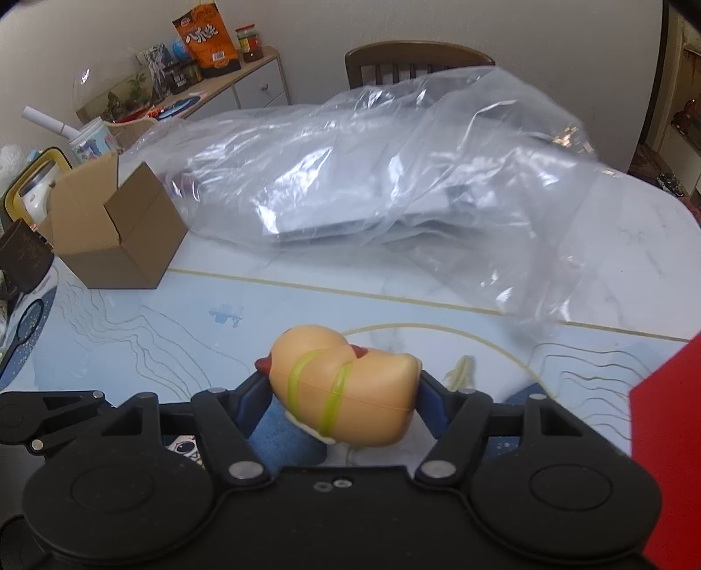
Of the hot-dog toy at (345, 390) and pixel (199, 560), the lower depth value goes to pixel (199, 560).
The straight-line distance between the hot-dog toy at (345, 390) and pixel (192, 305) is 22.3 cm.
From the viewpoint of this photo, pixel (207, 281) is 29.7 cm away.
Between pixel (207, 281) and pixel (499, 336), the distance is 26.2 cm.
